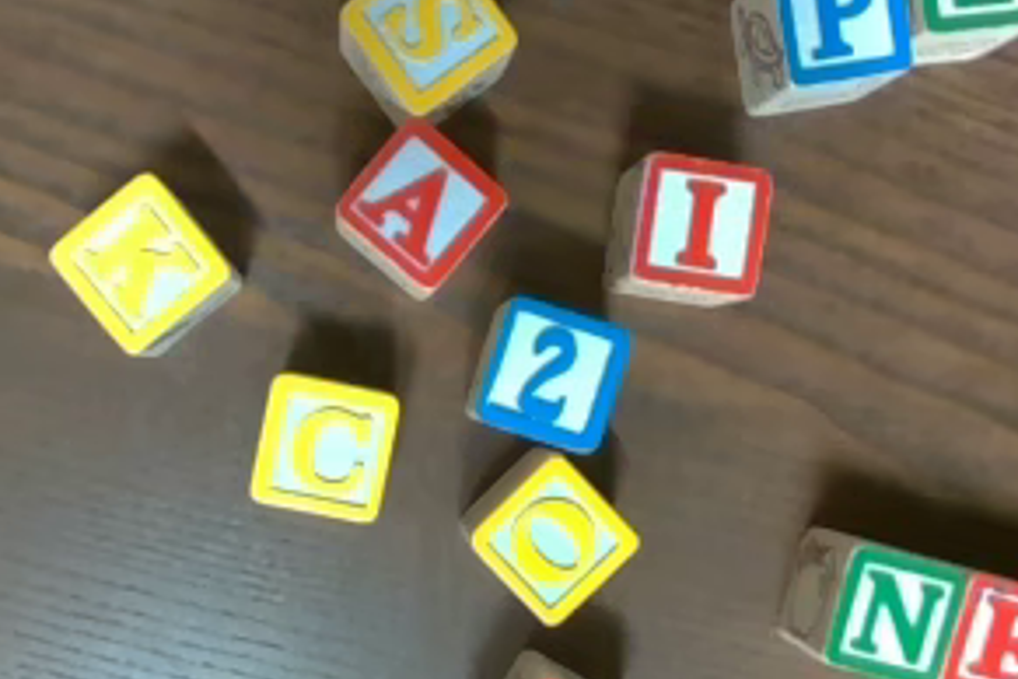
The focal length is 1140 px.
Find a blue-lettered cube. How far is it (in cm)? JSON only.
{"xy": [557, 351], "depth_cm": 25.9}
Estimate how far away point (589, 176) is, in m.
0.287
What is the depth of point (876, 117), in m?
0.290
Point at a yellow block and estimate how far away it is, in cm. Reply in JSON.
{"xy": [330, 421], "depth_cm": 25.8}
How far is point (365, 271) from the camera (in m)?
0.286
